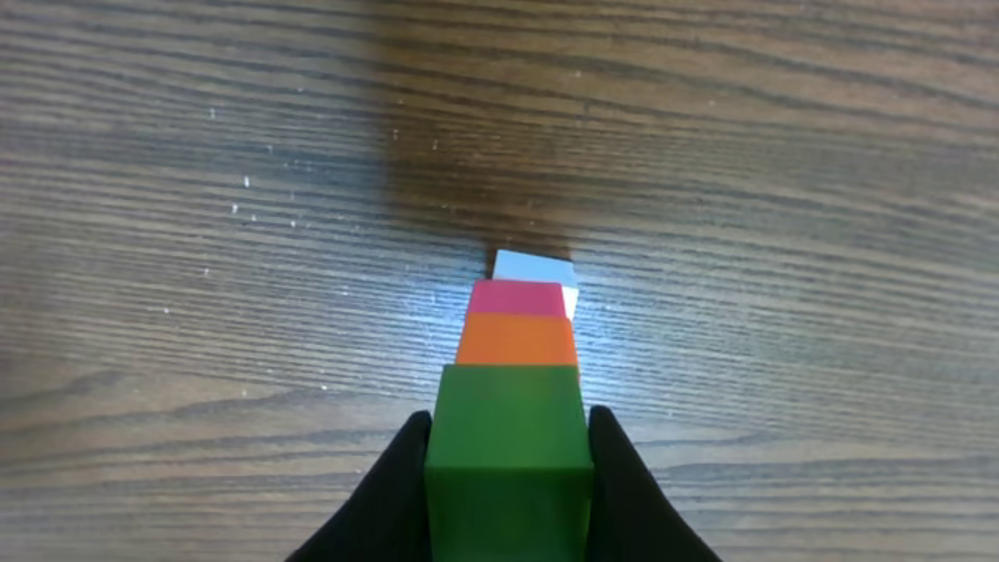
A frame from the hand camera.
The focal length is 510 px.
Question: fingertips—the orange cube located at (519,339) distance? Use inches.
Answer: 1.0 inches.

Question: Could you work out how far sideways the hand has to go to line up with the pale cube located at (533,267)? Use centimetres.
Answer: For the pale cube located at (533,267): 1.0 centimetres right.

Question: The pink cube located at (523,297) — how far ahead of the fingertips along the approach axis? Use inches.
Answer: 1.8 inches ahead.

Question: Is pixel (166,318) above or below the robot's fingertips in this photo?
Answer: Pixel (166,318) appears above the robot's fingertips in the photo.

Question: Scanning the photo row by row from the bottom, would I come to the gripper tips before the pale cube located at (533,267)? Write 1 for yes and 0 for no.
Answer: 1.

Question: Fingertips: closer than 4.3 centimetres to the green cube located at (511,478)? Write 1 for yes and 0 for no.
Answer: 1

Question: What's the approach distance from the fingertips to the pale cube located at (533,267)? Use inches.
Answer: 3.2 inches or so.

